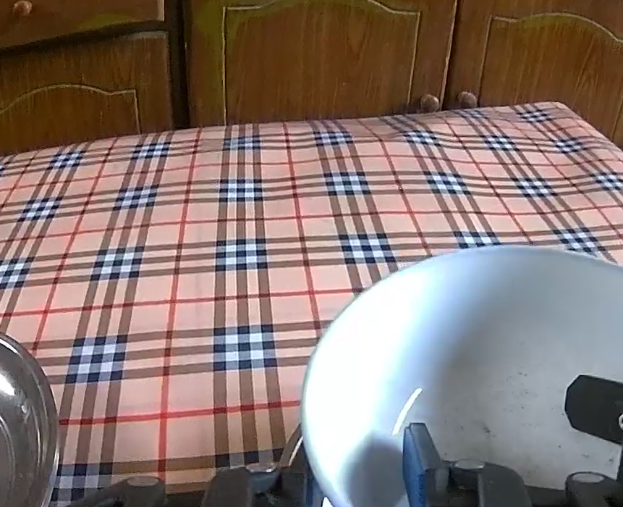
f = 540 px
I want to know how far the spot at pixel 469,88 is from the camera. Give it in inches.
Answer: That's 29.7 in.
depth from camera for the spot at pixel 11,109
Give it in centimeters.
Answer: It's roughly 70.8 cm from the lens.
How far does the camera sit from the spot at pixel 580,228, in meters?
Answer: Around 0.467 m.
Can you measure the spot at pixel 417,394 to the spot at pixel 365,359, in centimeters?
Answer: Just about 2.6 cm.
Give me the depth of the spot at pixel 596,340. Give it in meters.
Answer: Depth: 0.160 m.
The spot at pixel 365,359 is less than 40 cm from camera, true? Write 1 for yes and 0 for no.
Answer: 1
